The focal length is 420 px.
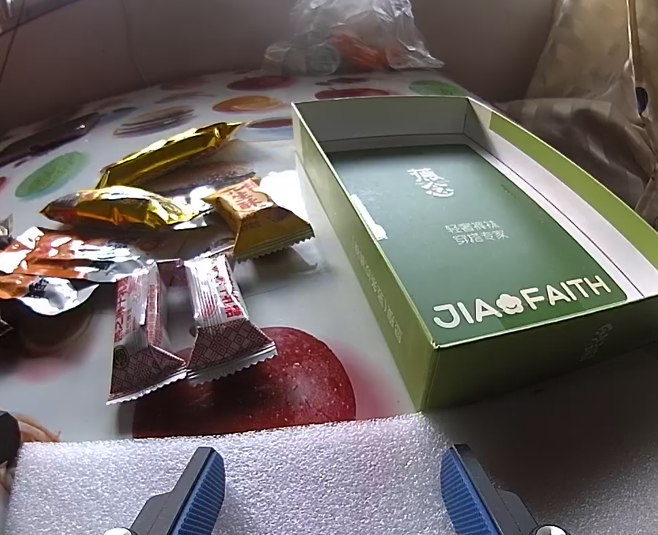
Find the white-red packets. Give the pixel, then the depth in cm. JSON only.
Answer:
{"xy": [221, 323], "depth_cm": 15.1}

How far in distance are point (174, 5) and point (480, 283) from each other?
26.36 inches

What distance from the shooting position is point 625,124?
513 mm

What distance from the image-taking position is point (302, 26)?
51.5 centimetres

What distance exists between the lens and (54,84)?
572 mm

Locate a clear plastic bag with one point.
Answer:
(352, 20)

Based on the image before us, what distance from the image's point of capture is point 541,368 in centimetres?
13.2

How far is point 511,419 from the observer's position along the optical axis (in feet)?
0.42

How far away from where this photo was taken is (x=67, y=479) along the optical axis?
0.11 meters

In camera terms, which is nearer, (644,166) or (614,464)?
(614,464)

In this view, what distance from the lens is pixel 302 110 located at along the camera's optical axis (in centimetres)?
30.1

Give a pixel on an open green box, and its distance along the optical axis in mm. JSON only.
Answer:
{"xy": [474, 237], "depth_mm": 214}

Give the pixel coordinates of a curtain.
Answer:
(637, 54)

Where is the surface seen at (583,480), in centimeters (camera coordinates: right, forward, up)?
(8.6, 10.6, -6.6)

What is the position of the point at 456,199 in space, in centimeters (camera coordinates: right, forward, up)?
(7.7, 24.5, 4.3)

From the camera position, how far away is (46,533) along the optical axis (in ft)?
0.31

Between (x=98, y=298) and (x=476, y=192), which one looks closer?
(x=98, y=298)

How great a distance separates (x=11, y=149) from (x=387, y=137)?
1.622 feet

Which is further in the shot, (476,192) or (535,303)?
(476,192)

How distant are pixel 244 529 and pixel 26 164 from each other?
1.593 feet

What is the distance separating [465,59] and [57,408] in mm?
777
